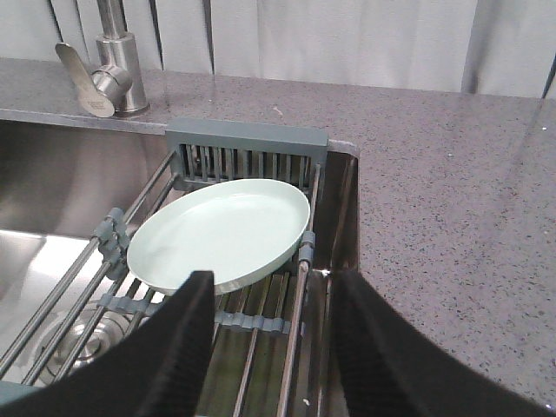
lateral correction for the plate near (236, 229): left
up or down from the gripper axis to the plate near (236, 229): down
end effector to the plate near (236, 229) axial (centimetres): 30
